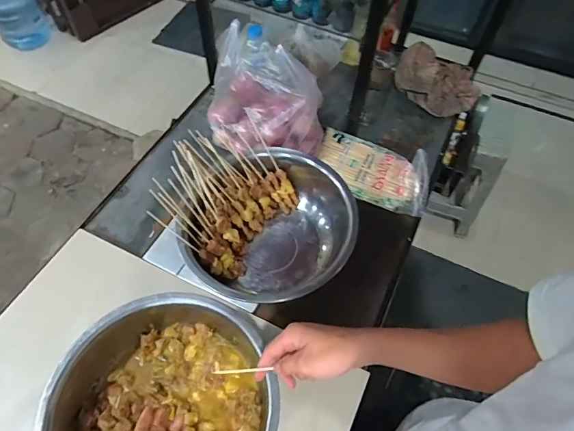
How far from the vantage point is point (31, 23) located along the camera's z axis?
229.6 cm

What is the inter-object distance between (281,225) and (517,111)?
6.881 feet

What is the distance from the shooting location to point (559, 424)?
278 millimetres

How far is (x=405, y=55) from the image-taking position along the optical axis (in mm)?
1083

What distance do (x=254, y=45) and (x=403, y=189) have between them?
450 millimetres

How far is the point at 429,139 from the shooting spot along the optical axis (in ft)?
3.114

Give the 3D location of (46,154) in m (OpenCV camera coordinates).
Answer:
(-1.229, -0.309, 2.064)

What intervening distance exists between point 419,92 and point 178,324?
2.595 feet

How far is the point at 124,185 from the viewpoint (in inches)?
33.54

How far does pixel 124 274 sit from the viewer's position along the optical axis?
2.461 ft

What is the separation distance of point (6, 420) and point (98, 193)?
1.399 meters

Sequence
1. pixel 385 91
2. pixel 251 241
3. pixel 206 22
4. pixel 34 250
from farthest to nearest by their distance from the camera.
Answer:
pixel 34 250
pixel 385 91
pixel 206 22
pixel 251 241

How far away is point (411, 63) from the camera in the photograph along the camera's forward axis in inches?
42.55

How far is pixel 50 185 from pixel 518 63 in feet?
8.650

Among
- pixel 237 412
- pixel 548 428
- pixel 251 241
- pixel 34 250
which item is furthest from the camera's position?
pixel 34 250

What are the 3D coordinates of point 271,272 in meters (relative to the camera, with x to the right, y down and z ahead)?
(-0.028, 0.105, 0.743)

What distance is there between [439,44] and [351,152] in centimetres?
208.8

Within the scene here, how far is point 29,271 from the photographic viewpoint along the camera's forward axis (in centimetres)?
173.5

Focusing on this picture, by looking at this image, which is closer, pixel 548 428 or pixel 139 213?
pixel 548 428

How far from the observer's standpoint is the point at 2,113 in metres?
2.118

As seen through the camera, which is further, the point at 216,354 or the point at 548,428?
the point at 216,354

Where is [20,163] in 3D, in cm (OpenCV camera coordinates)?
(-137.7, -27.0, 208.7)

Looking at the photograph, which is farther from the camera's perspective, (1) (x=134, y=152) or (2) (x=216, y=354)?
(1) (x=134, y=152)
